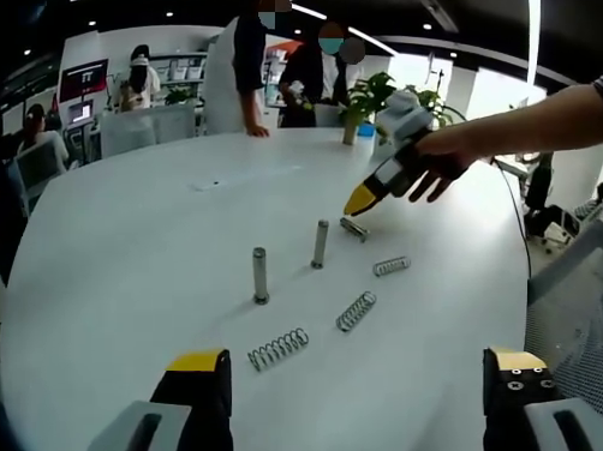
**Question:** Is the point at (x=464, y=178) at a shallower depth than the point at (x=293, y=41)?
A. Yes
B. No
**Answer:** A

**Question:** Compared to the point at (x=302, y=414), how much farther from the lens is the point at (x=273, y=210)?
A. 52 centimeters
B. 28 centimeters
C. 8 centimeters
D. 15 centimeters
**Answer:** B

**Question:** Estimate how far the point at (x=320, y=338) lies from the point at (x=472, y=71) in the physical scene.
A. 903 centimeters
B. 509 centimeters
**Answer:** B

**Question:** The point at (x=320, y=338) — depth?
A. 11 centimeters
B. 21 centimeters
**Answer:** B

**Question:** The point at (x=472, y=71) — depth?
A. 697 centimeters
B. 317 centimeters
**Answer:** B

**Question:** need distance the point at (x=366, y=401) to the point at (x=464, y=178)
A. 99 centimeters
B. 14 centimeters
C. 27 centimeters
D. 52 centimeters
**Answer:** A

